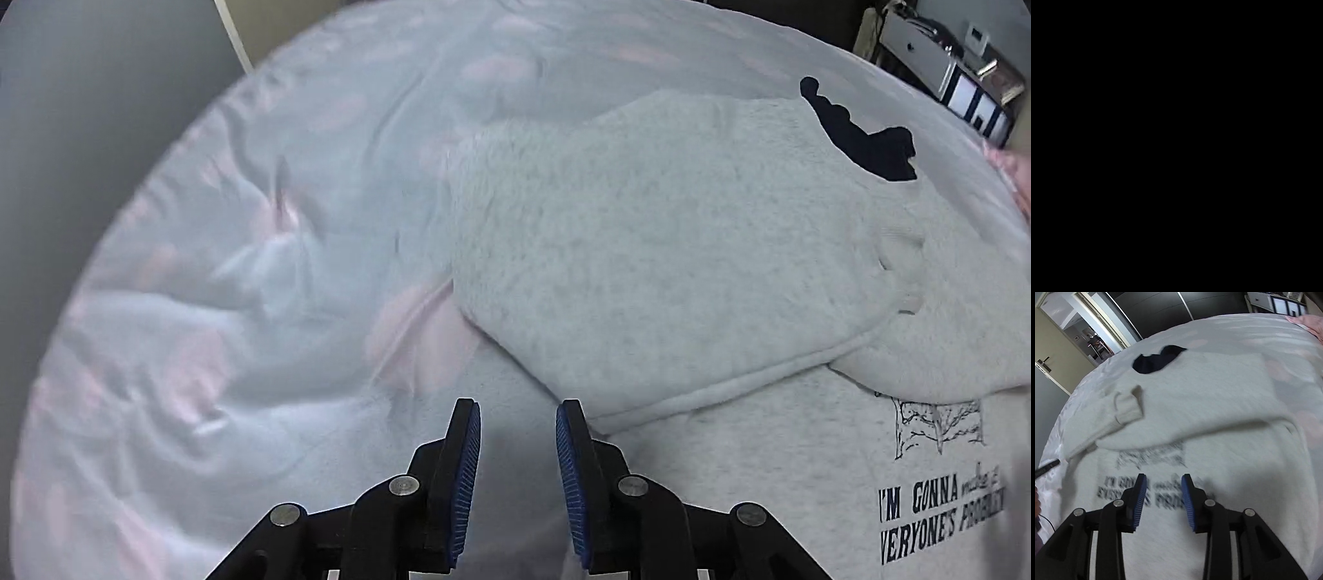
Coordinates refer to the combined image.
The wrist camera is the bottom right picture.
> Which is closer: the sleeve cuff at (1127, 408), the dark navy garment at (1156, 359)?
It's the sleeve cuff.
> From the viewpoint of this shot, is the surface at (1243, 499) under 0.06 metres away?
Nope.
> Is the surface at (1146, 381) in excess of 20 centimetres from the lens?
Yep.
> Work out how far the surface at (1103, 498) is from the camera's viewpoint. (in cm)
Roughly 20.4 centimetres from the viewpoint.
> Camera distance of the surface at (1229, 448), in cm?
I'd estimate 17.5 centimetres.
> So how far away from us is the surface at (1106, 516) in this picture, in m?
Somewhere near 0.058 metres.
